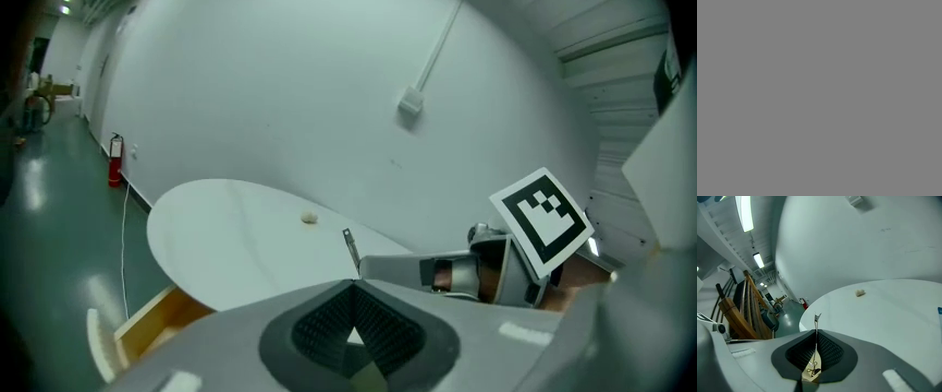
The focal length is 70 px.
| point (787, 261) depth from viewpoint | 149 centimetres |
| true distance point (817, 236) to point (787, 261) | 117 centimetres |
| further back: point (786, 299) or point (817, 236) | point (786, 299) |
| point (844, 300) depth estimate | 42 centimetres |
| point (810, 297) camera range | 163 centimetres |
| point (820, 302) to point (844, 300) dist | 19 centimetres |
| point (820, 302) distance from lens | 55 centimetres |
